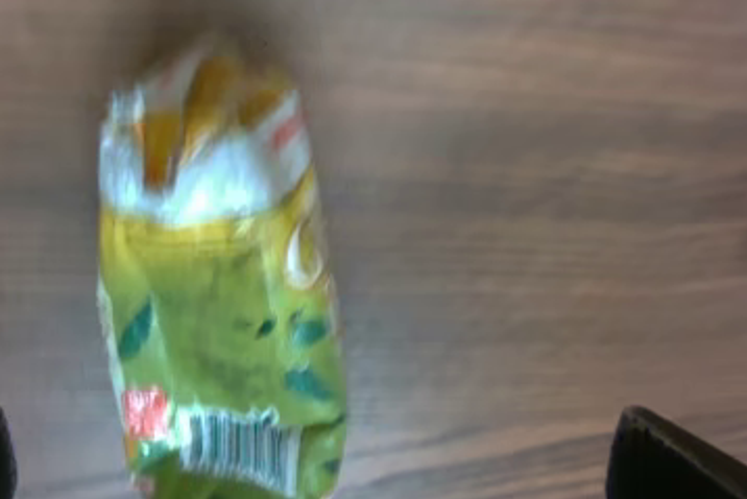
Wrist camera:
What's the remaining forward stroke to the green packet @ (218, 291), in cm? Around 5.9 cm to go.
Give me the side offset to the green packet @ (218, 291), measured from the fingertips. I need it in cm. 2.0 cm to the left, more or less.
